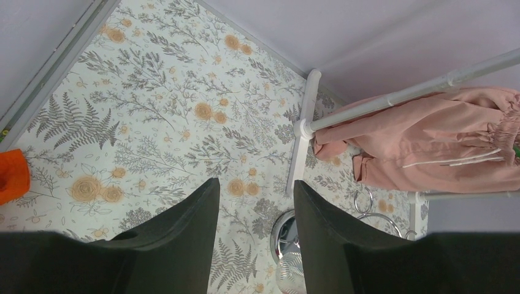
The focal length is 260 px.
Query: what's the side-to-side gap from the fingers to the white pole at (508, 59)
In cm, please. Number only. Use signs: + is right.
Result: 33.2
Query: The gripper must shift which way to line up with the orange cloth at (15, 176), left or right?
Result: left
Query: What is the remaining forward travel for the fingers to reach the orange cloth at (15, 176), in cm? Number only.
Result: 13.8
Query: Is the gripper going to be short of the white pole at (508, 59) even after moving 40 centimetres in the direction it points? True or false?
Result: false
